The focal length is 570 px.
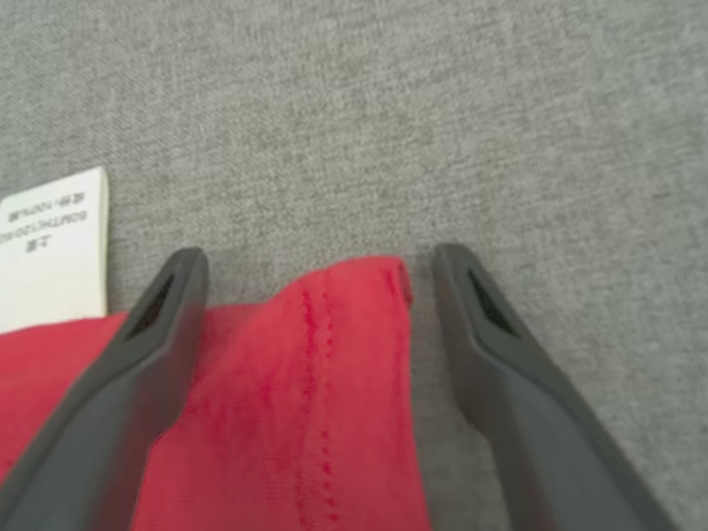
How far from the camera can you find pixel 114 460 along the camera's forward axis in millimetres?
69

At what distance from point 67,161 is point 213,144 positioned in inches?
1.42

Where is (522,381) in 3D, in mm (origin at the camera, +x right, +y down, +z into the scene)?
(22, 15, 78)

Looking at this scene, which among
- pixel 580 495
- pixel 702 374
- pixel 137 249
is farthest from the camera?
pixel 137 249

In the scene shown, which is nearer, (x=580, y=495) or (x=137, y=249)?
(x=580, y=495)

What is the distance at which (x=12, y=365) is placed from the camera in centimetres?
11.0

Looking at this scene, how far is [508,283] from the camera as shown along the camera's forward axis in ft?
0.32

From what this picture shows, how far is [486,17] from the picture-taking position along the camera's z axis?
10.5 centimetres

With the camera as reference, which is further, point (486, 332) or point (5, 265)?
point (5, 265)

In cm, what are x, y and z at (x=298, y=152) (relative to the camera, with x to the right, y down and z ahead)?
(-1.0, -2.2, 10.8)

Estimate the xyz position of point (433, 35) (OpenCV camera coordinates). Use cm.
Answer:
(1.5, -4.4, 10.7)

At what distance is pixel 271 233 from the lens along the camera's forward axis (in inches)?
4.20

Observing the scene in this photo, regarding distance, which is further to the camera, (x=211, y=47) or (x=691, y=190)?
(x=211, y=47)

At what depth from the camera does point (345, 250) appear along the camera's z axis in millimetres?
103

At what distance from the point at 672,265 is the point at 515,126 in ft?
0.11

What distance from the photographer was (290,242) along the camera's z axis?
106mm

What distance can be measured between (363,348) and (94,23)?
100 mm

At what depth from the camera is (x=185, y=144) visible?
0.11 metres

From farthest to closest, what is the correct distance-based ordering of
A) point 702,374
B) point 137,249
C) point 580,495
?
1. point 137,249
2. point 702,374
3. point 580,495

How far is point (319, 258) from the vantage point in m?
0.10

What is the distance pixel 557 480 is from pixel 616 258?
4.1cm

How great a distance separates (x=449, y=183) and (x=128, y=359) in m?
0.06
